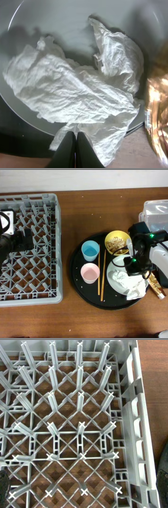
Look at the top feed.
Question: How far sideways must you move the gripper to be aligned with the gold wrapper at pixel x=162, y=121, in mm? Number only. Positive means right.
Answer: 96

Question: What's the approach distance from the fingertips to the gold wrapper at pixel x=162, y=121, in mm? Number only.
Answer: 62

